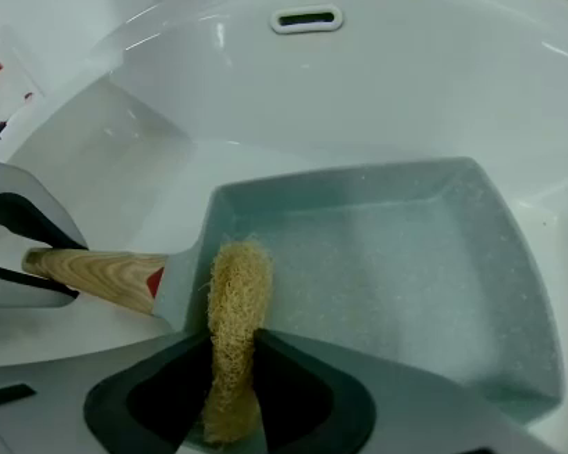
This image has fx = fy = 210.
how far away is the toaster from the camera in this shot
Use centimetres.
no toaster in this image
